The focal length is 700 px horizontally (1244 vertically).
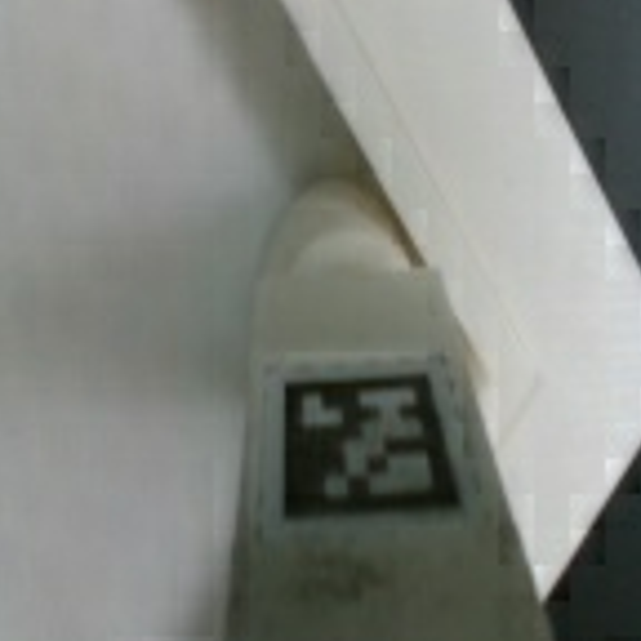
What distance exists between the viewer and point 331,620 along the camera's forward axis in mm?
68

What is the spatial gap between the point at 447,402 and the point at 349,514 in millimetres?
19

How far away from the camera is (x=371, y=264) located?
0.127 metres

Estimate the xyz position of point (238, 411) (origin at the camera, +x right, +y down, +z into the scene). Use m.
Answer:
(-0.018, 0.011, 0.156)

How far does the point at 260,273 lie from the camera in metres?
0.150

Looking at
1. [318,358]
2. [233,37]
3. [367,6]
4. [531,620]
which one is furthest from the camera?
[233,37]

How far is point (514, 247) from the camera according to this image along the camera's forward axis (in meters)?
0.125

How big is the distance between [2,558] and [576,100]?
139 mm

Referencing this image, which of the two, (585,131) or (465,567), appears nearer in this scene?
(465,567)

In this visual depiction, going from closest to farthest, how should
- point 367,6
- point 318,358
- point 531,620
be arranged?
point 531,620
point 318,358
point 367,6

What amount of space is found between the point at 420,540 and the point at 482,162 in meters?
0.059

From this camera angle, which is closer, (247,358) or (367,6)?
(367,6)

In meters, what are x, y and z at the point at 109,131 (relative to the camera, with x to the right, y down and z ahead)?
(-0.043, -0.022, 0.144)

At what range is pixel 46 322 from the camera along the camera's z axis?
15.1 cm

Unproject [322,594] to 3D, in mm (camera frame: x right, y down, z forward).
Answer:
(0, 15, 70)

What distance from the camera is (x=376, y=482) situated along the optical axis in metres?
0.080

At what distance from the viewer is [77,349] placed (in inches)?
5.98

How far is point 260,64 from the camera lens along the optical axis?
144 millimetres

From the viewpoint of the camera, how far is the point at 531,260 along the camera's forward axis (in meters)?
0.126

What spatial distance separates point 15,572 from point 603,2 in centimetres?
14.6

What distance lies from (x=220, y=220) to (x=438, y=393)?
71 mm

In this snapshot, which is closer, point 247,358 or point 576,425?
point 576,425
